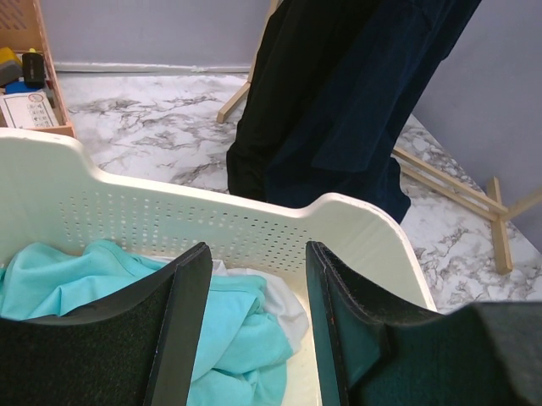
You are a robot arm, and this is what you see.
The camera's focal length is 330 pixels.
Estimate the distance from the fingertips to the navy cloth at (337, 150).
About 10.7 in
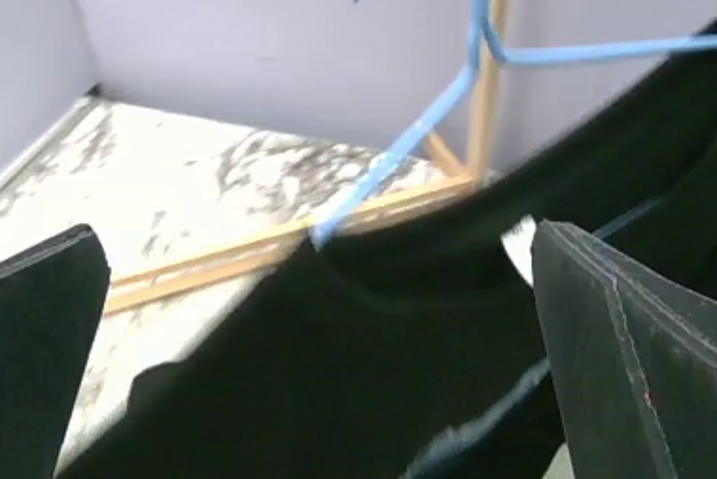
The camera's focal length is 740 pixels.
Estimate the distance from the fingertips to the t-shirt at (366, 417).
About 6.6 in
